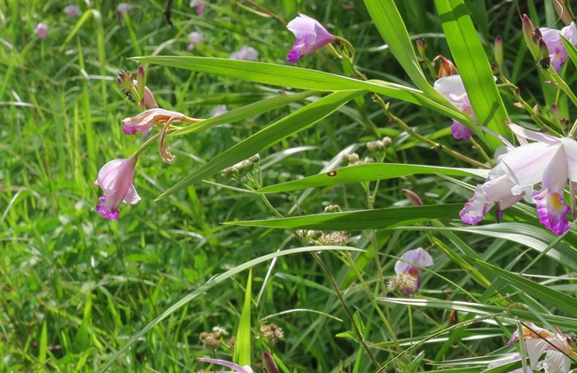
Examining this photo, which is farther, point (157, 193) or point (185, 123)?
point (157, 193)

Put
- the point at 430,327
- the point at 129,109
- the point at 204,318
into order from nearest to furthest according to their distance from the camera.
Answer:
the point at 430,327
the point at 204,318
the point at 129,109

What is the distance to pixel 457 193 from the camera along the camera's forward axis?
1620mm

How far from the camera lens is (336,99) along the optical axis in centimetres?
90

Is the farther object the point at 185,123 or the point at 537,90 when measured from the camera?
the point at 537,90

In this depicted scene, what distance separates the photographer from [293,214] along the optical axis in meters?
1.73

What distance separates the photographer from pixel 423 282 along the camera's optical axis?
59.9 inches

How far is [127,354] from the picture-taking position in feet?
5.52

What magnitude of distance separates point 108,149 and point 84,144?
0.27 m

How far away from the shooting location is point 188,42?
2.98 m

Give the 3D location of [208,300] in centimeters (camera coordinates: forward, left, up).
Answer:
(187, 16, -23)

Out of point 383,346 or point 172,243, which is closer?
point 383,346

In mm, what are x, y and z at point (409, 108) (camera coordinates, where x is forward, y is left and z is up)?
(2339, -312, 202)

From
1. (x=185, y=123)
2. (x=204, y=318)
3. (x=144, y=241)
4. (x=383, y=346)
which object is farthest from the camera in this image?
(x=144, y=241)

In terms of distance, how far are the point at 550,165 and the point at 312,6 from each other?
195cm

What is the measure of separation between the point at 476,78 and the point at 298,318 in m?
1.04

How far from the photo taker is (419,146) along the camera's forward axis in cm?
214

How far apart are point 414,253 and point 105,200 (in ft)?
1.56

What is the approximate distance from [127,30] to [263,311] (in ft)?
6.68

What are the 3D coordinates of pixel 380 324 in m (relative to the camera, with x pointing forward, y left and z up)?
(1.64, -0.17, -0.25)

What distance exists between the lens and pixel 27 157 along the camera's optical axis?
2.76 metres

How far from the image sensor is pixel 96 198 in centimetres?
215

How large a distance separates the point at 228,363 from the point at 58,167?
1614 millimetres
